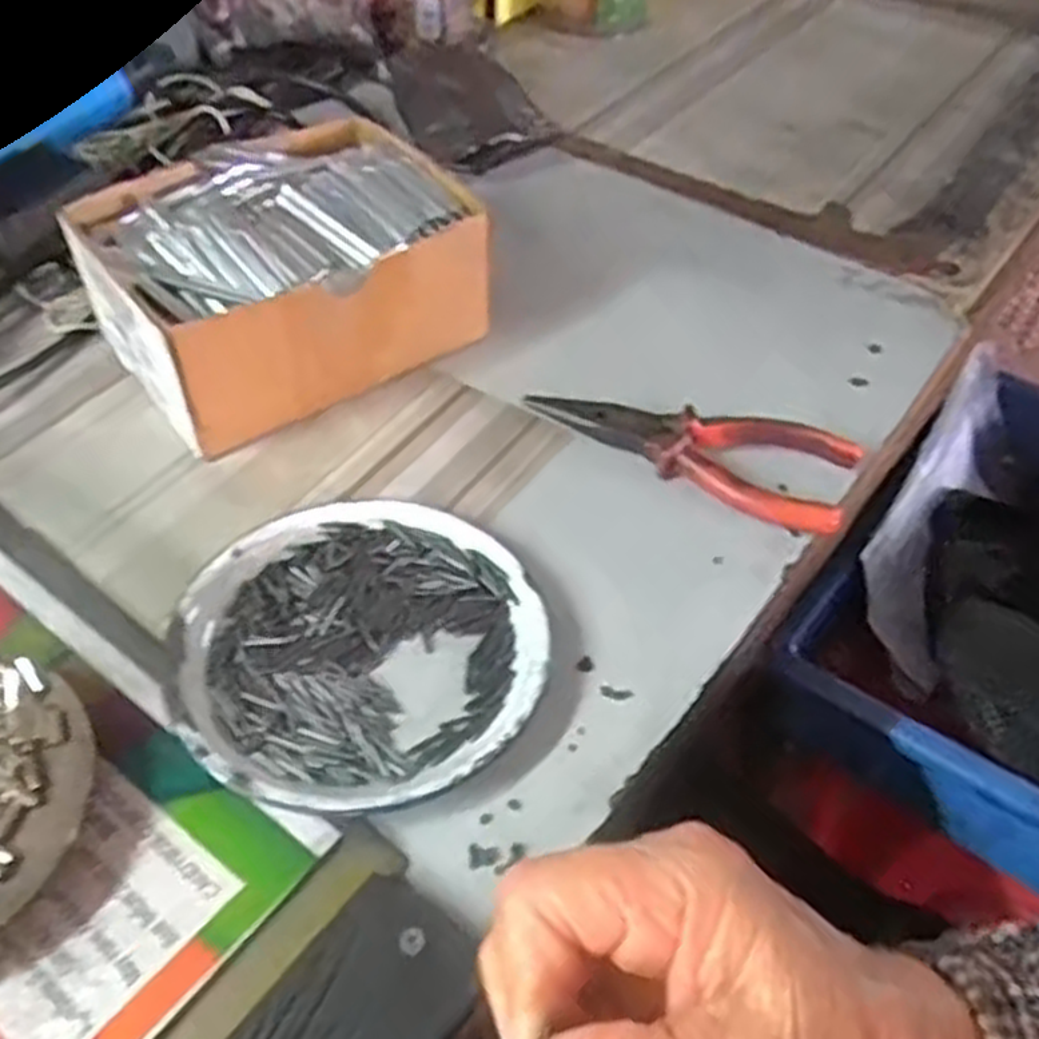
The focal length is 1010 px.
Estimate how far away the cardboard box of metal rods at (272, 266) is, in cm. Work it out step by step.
Edge pixels: (110, 347), (468, 189)
Real size parallel to the image plane: about 18.6 cm
Apparent size = sqrt((468 - 110)^2 + (347 - 189)^2) = 391 px
Distance = focal length * real size / apparent size = 1010 * 18.6 / 391 = 48.0 cm
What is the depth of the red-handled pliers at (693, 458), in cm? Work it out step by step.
Edge pixels: (523, 404), (842, 509)
Real size parallel to the image plane: about 15.1 cm
Apparent size = sqrt((842 - 523)^2 + (509 - 404)^2) = 336 px
Distance = focal length * real size / apparent size = 1010 * 15.1 / 336 = 45.4 cm
